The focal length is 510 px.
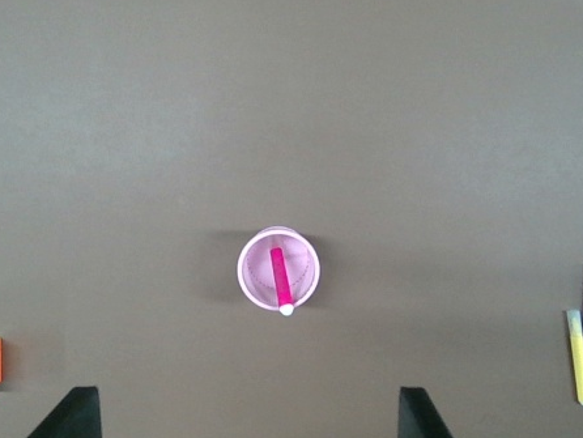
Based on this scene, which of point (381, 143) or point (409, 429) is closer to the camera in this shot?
point (409, 429)

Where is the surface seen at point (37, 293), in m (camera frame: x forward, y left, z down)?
(0.644, 0.329, 0.096)

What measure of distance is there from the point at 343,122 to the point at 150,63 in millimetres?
252

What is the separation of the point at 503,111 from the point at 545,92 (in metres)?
0.060

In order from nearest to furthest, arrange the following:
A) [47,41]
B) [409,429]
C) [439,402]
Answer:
[409,429] < [47,41] < [439,402]

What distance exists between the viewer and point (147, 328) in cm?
65.3

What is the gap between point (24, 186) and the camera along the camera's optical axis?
0.636 meters

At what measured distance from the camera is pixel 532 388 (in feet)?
2.224

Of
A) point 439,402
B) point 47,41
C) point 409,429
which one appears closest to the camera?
point 409,429

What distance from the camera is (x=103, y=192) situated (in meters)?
0.640

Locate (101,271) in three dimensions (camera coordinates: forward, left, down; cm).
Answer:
(64.6, 24.5, 6.8)

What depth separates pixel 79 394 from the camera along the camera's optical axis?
0.146m

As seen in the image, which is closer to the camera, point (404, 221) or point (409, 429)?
point (409, 429)

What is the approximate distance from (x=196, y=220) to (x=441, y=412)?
1.356ft

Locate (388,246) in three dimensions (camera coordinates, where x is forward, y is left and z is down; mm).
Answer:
(660, -126, 36)

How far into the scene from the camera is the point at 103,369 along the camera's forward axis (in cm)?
65.4

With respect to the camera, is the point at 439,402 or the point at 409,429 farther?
the point at 439,402

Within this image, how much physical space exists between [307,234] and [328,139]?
0.408 feet

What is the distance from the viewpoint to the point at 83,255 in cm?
64.4

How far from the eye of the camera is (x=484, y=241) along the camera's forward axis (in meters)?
0.664

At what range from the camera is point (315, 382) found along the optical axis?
666 mm

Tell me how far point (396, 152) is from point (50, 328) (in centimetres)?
50.3

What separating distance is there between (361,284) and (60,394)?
16.57 inches
